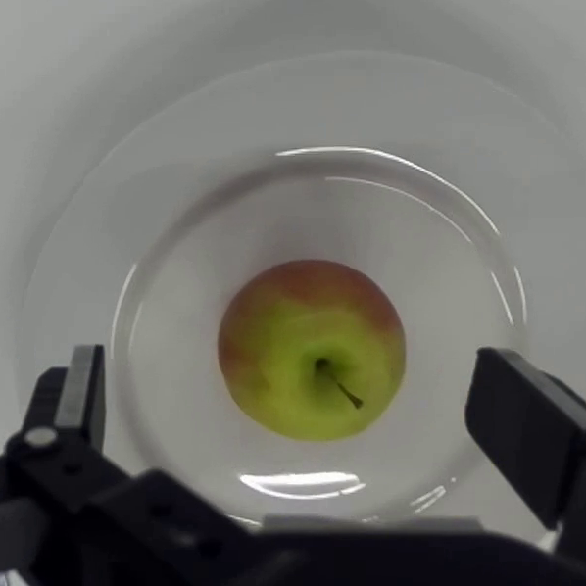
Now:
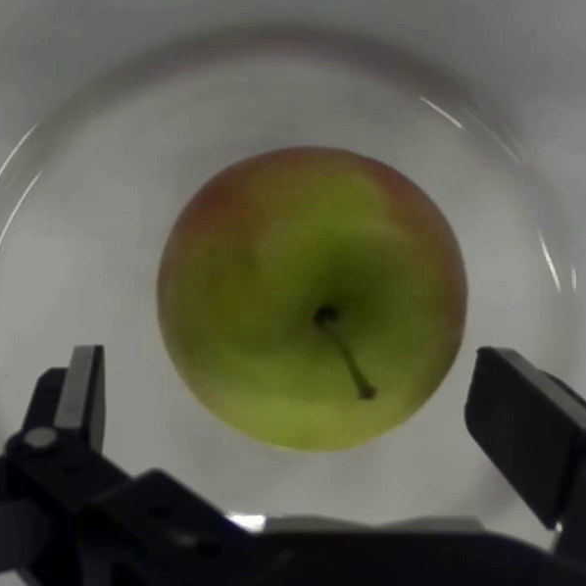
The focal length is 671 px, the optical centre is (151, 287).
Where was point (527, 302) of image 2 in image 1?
[492, 319]
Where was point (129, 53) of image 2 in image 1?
[215, 186]
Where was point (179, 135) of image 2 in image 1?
[250, 232]
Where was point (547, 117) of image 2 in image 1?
[493, 200]
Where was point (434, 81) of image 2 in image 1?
[416, 183]
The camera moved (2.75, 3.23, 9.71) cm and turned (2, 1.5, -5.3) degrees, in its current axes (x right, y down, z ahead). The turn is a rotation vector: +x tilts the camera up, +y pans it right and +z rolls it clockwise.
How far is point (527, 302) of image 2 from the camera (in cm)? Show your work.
In image 1: (492, 319)
Lens distortion: small
Corrected for the turn = (492, 319) rotated by (-2, -1.5, 5.3) degrees = (466, 372)
Parallax in y = 372 - 302 = 70 px
Pixels from centre = 372 - 287 = 85 px
Depth = (focal length · move down - pixels from centre · move ahead) / parallax = (671 · 3.23 - 85 · 9.71) / 70 = (2167.33 - 825.35) / 70 = 1341.98 / 70 = 19.2 cm
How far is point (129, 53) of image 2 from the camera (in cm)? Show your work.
In image 1: (215, 186)
Lens distortion: small
Corrected for the turn = (215, 186) rotated by (-2, -1.5, 5.3) degrees = (205, 215)
Parallax in y = 215 - 53 = 162 px
Pixels from centre = 215 - 287 = -72 px
Depth = (focal length · move down - pixels from centre · move ahead) / parallax = (671 · 3.23 - (-72) · 9.71) / 162 = (2167.33 - (-699.12)) / 162 = 2866.45 / 162 = 17.7 cm
